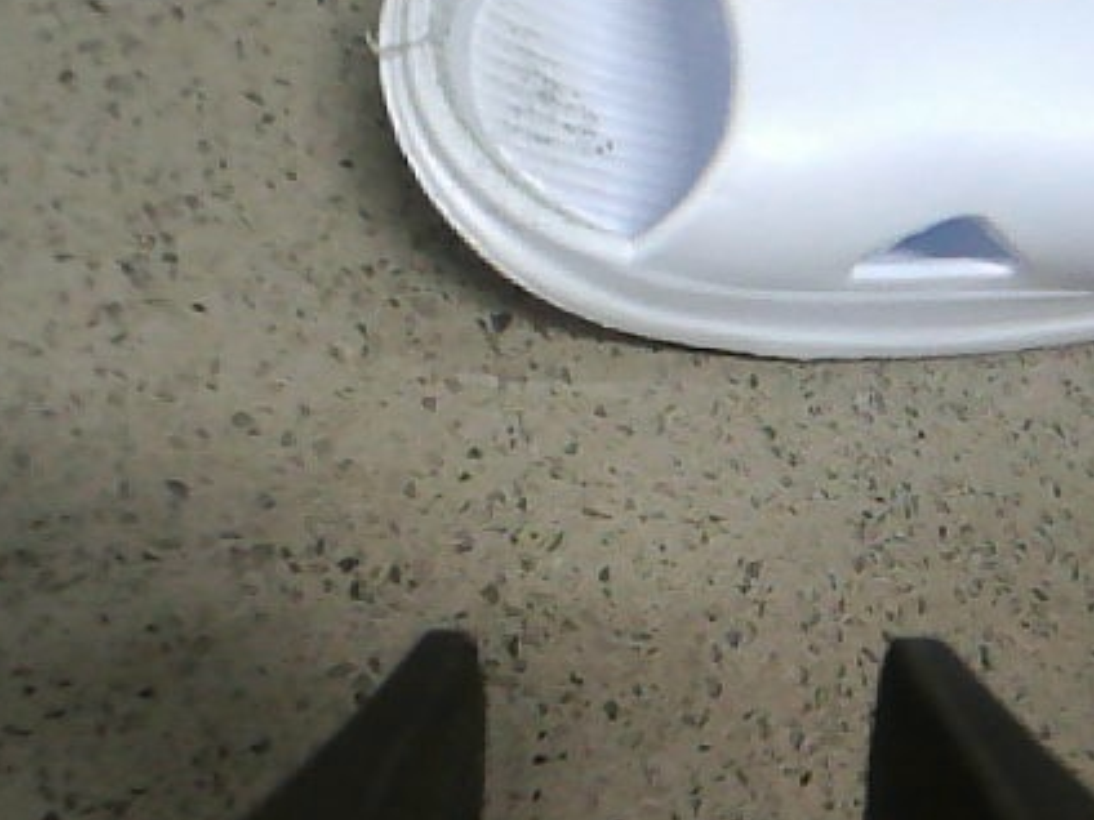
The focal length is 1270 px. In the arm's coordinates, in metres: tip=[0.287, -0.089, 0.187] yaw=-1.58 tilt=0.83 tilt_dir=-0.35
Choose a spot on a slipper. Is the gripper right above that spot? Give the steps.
Slipper: at (891, 99)
Spot straight below the gripper: (481, 792)
Offset right in the picture ≈ 0.045 m
Offset up in the picture ≈ 0.100 m
Picture right, in the arm's axes = (cos(yaw), sin(yaw)) = (cos(-1.58), sin(-1.58)) = (-0.009, -1.000)
Picture up, in the arm's axes = (-sin(yaw), cos(yaw)) = (1.000, -0.009)
Move = offset right × picture right + offset up × picture up = 0.045 × (-0.009, -1.000) + 0.100 × (1.000, -0.009) = (0.100, -0.046) m
New position = tip + move = (0.287, -0.089) + (0.100, -0.046) = (0.387, -0.135) m
Distance to move = √(0.100² + (-0.046)²) = 0.110 m
Lined up (within 0.02 m)? 0.110 ≥ 0.02, so no
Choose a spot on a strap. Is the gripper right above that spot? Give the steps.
Strap: at (955, 42)
Spot straight below the gripper: (481, 792)
Offset right in the picture ≈ 0.055 m
Offset up in the picture ≈ 0.113 m
Picture right, in the arm's axes = (cos(yaw), sin(yaw)) = (cos(-1.58), sin(-1.58)) = (-0.009, -1.000)
Picture up, in the arm's axes = (-sin(yaw), cos(yaw)) = (1.000, -0.009)
Move = offset right × picture right + offset up × picture up = 0.055 × (-0.009, -1.000) + 0.113 × (1.000, -0.009) = (0.113, -0.056) m
New position = tip + move = (0.287, -0.089) + (0.113, -0.056) = (0.400, -0.145) m
Distance to move = √(0.113² + (-0.056)²) = 0.126 m
Lined up (within 0.02 m)? 0.126 ≥ 0.02, so no
